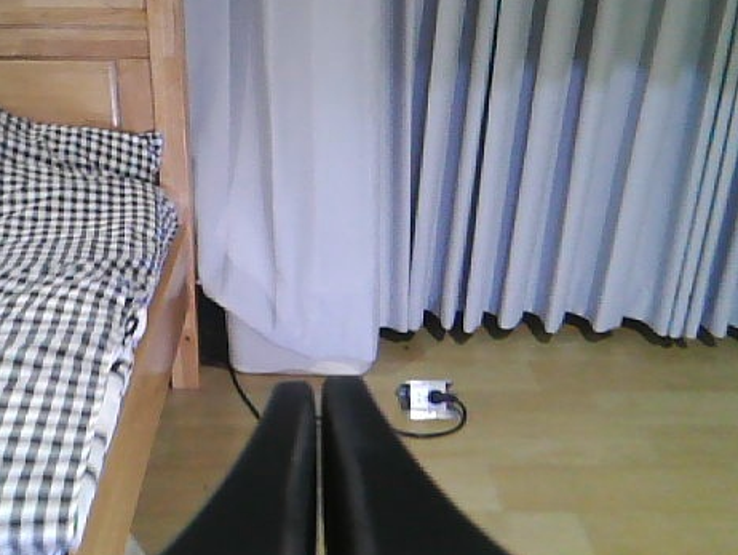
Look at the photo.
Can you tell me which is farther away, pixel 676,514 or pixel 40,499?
pixel 676,514
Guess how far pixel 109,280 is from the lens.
1.03 m
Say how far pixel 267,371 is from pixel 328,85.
0.67 m
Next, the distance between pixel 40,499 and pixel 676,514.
1.19 m
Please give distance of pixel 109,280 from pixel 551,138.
1.14 m
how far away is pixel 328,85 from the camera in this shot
1.60 m
